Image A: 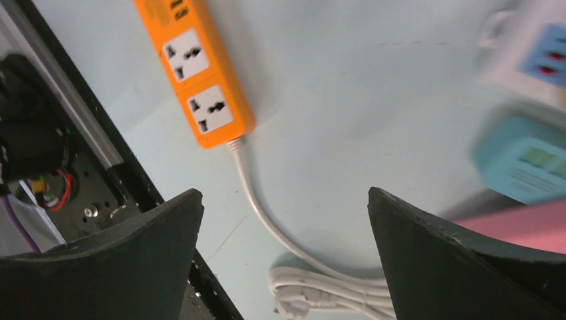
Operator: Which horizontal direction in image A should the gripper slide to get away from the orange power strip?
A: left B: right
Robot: B: right
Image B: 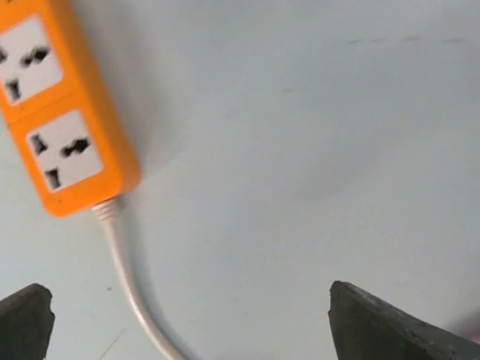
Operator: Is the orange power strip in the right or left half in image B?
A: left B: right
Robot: A: left
